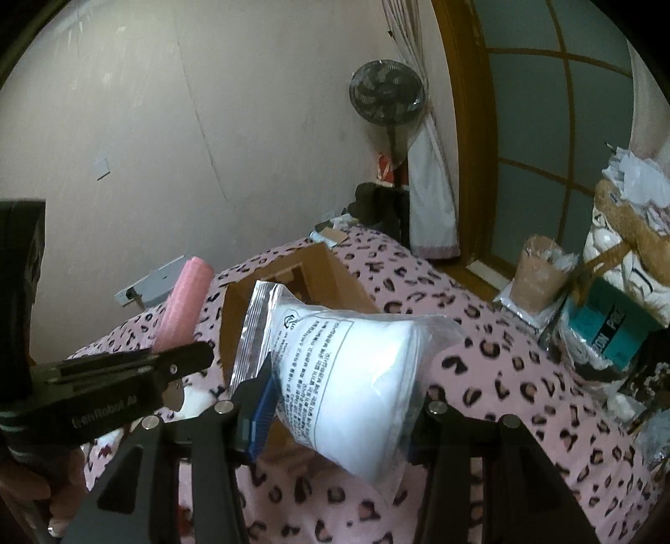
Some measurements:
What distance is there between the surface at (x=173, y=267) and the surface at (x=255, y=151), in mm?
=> 675 millimetres
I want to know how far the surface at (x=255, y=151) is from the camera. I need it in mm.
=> 1075 millimetres
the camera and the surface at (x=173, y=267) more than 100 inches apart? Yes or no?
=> no
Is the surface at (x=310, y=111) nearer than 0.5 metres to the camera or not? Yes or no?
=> no
